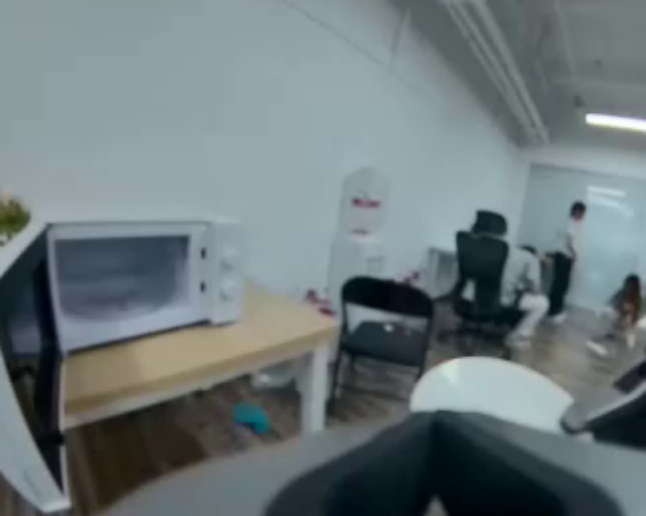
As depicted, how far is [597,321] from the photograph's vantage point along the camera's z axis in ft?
9.372

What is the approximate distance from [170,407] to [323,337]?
1.090 metres

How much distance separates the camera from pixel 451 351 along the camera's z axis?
2.120 meters

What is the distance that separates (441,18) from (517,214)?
317.9 centimetres

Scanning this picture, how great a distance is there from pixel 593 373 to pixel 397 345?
1898 mm

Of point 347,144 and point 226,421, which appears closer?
point 226,421

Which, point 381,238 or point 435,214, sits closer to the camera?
point 381,238

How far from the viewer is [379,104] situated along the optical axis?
6.706 feet

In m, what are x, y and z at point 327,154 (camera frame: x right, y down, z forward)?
(0.011, -0.649, 1.889)

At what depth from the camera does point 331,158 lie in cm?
191.8

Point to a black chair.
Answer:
(385,319)

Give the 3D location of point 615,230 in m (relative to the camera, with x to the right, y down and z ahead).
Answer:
(4.025, -0.438, 2.914)

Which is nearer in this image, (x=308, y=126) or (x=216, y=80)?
(x=216, y=80)

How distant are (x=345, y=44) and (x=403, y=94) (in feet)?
2.153

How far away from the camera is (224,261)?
71.3 cm

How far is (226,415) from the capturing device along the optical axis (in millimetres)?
1412

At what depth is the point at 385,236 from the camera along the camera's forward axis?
2.158 meters

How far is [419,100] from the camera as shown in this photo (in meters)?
2.286
